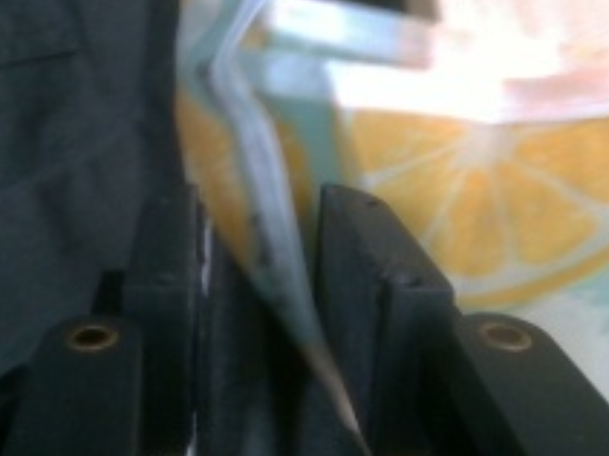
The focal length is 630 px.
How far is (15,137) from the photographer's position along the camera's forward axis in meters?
0.140

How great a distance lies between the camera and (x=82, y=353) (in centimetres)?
6.6

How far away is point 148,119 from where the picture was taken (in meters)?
0.154

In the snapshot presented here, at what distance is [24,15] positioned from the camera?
151 millimetres

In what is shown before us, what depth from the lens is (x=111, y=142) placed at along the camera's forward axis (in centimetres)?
14.9

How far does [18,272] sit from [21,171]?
0.95 inches

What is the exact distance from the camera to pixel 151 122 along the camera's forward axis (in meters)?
0.154

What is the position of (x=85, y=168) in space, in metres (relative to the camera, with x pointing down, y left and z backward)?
(-0.014, 0.053, -0.145)

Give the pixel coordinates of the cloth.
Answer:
[489,194]

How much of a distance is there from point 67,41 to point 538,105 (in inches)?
4.45

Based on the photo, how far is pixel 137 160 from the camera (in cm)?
15.1

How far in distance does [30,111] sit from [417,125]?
95 mm

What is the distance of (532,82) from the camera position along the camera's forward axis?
10.1 cm

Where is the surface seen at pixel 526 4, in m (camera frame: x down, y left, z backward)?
(-0.034, -0.033, -0.101)
